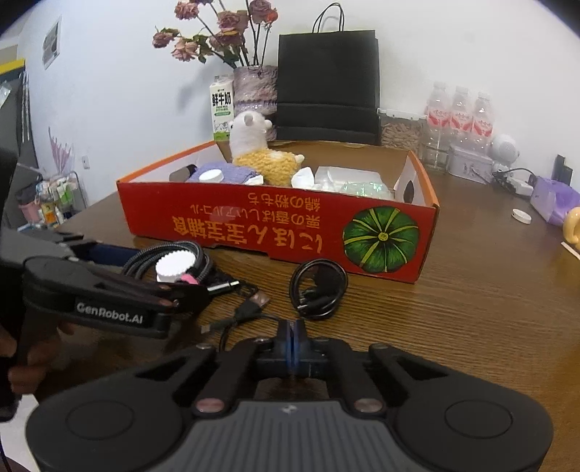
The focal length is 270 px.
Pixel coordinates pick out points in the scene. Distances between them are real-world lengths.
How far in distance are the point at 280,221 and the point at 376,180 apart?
0.16m

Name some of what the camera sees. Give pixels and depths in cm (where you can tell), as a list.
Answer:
- small black cable coil (319, 288)
- plush alpaca (261, 152): 37.2 cm
- loose thin USB cable (250, 309)
- box (290, 229): 21.9 cm

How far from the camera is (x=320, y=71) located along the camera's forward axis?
1.745 feet

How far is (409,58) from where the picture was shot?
1.650 ft

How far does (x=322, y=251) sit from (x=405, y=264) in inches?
2.74

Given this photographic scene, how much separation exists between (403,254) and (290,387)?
13.0 cm

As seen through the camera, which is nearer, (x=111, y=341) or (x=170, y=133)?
(x=111, y=341)

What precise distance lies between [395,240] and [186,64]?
3.255 feet

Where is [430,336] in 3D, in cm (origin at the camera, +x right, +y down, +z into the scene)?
(9.9, 5.2, 16.8)

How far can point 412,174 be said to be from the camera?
289 mm

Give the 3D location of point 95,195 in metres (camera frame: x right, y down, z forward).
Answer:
(-1.244, -0.427, 1.358)

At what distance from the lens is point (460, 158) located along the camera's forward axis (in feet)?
1.62

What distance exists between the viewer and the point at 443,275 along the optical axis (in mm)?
222

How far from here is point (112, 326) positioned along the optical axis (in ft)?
0.34

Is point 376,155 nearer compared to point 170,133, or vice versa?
point 376,155

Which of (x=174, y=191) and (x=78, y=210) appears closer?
(x=174, y=191)

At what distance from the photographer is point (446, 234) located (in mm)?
286

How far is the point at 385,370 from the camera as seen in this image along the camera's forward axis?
74 millimetres
